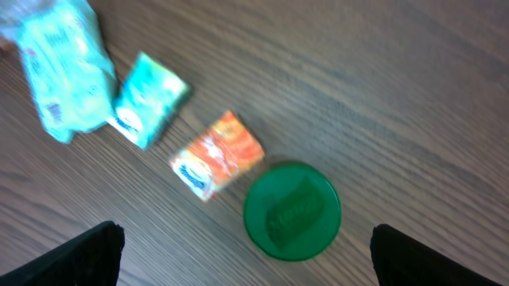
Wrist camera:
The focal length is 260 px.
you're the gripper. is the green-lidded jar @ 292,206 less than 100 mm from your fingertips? yes
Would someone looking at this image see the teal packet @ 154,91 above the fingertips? yes
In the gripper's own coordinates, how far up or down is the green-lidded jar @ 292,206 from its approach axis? down: 38 mm
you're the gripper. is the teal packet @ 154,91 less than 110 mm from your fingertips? no
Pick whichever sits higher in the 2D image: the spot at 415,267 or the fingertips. the fingertips
